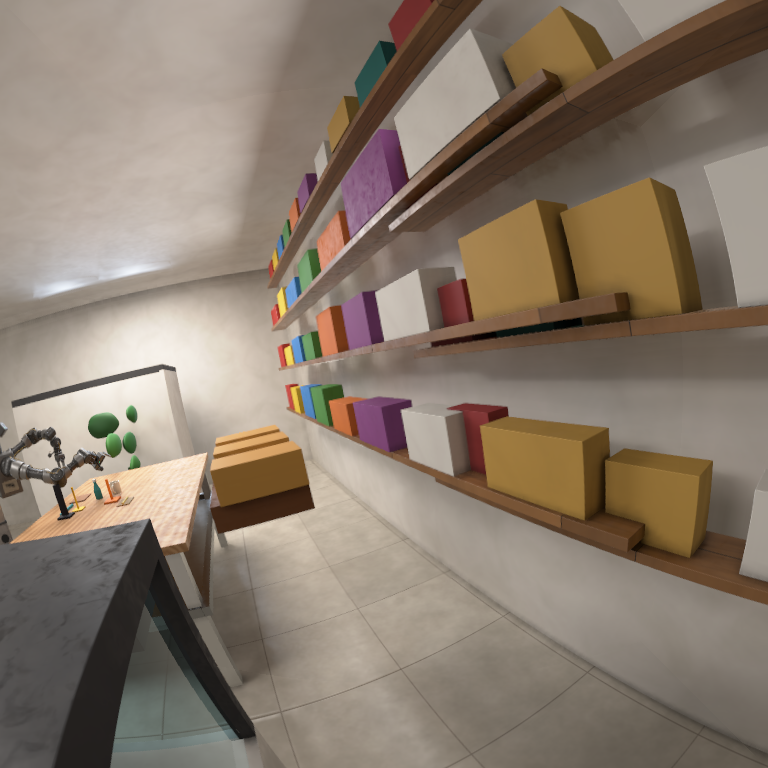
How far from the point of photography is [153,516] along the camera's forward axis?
1.600 m

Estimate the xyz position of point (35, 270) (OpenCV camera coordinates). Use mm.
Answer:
(-3645, -1187, 2668)

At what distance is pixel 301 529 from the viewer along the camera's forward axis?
3263 mm

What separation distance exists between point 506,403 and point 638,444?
613mm

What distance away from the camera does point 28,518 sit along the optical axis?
3883 mm

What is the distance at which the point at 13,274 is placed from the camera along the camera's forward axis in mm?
2487

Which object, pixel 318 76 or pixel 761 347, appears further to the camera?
pixel 318 76

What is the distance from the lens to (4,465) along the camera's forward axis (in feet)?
4.780

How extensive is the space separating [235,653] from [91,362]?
4823 mm

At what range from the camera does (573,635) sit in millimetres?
1262

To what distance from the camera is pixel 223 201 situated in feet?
9.561

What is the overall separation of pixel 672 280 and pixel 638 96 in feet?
1.388

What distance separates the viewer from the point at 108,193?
207.9 centimetres

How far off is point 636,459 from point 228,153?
2851 mm

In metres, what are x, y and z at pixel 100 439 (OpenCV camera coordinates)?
(-3.027, 0.593, 3.252)

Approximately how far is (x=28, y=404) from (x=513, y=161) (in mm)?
4768

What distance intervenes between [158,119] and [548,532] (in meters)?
2.908

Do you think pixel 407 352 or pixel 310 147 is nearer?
pixel 407 352

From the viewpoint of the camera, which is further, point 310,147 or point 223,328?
point 223,328

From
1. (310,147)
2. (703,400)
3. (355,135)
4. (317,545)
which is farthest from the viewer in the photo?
(317,545)

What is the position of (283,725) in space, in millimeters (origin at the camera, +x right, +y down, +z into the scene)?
(-430, 1462, 1125)

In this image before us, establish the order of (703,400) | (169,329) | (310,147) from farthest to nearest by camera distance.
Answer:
(169,329) > (310,147) > (703,400)

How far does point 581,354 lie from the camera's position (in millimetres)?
1098
